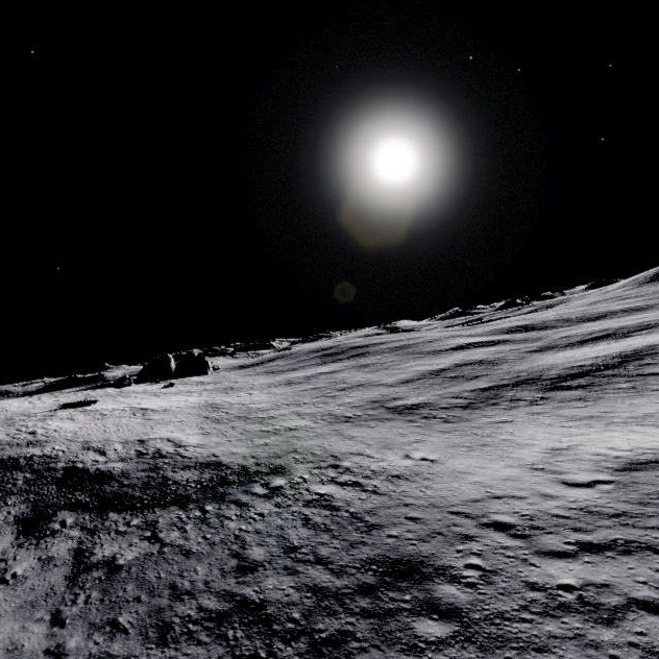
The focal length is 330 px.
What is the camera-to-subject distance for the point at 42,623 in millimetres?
12958

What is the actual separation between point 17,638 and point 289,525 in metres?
10.5

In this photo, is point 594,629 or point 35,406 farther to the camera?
point 35,406

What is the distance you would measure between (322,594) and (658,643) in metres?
9.07

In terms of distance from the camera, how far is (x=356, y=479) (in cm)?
1968

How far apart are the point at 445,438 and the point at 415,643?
606 inches

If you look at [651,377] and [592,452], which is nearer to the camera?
[592,452]

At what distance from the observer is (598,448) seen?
58.1 ft

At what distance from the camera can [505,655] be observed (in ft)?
27.5

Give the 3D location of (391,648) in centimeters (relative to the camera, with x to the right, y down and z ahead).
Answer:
(172, 889, 926)

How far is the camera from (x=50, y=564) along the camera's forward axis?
643 inches

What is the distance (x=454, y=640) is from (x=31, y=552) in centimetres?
2086

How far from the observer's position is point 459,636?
913 cm

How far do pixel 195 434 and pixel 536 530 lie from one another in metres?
29.7

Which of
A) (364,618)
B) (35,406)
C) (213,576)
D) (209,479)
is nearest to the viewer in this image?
(364,618)

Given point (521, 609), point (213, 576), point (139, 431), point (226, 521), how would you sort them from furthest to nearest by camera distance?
point (139, 431) → point (226, 521) → point (213, 576) → point (521, 609)

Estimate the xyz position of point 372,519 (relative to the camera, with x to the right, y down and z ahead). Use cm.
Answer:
(200, 889, 1545)

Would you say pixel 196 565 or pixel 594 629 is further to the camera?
pixel 196 565

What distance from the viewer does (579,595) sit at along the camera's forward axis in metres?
9.48

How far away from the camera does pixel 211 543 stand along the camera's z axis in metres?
16.0

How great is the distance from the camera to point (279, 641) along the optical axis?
33.8ft

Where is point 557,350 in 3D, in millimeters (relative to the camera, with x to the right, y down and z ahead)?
(31971, 3242, 46757)

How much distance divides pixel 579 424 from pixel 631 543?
39.9 feet
